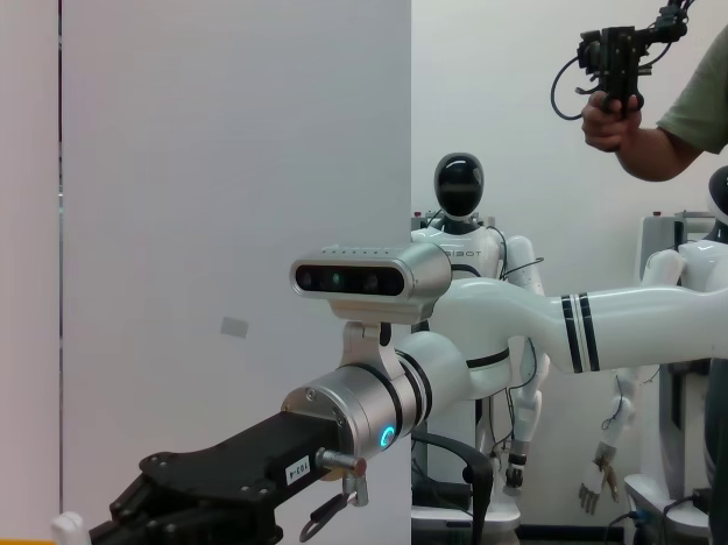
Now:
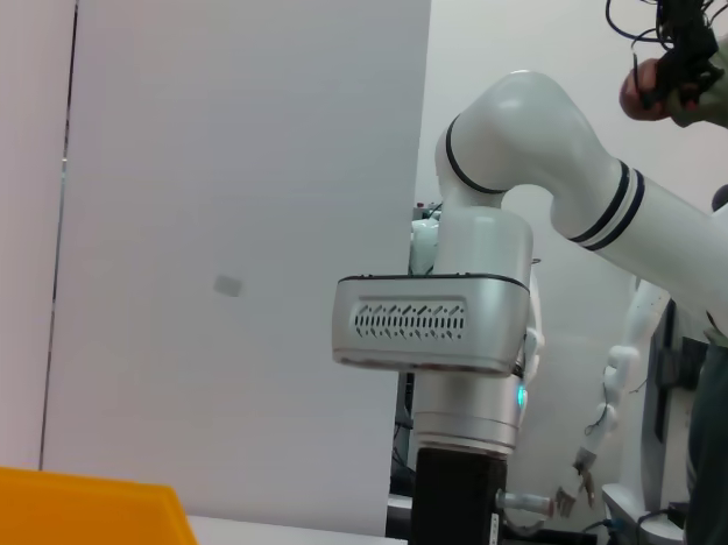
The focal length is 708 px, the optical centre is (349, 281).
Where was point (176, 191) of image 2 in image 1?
[173, 239]
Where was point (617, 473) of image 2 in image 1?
[638, 463]
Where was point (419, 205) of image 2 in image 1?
[416, 214]
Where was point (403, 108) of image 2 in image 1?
[391, 137]
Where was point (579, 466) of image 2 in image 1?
[599, 461]
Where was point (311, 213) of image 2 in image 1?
[309, 249]
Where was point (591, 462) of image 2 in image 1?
[611, 456]
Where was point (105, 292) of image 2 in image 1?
[111, 346]
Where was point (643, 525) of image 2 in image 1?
[669, 514]
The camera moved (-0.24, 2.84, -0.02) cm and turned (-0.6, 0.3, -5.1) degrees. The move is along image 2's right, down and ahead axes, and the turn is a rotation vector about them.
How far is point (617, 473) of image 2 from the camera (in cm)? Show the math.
Match in image 1: (638, 463)
Lens distortion: small
Without the rotation = (638, 463) rotated by (0.6, -0.3, 5.1) degrees = (616, 479)
Parallax in y = 479 - 473 = 6 px, too small to triangulate
Depth ≈ 290.7 cm
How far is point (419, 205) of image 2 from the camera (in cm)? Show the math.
Match in image 1: (416, 214)
Lens distortion: small
Without the rotation = (416, 214) rotated by (0.6, -0.3, 5.1) degrees = (418, 213)
Parallax in y = 213 - 205 = 8 px, too small to triangulate
Depth ≈ 283.5 cm
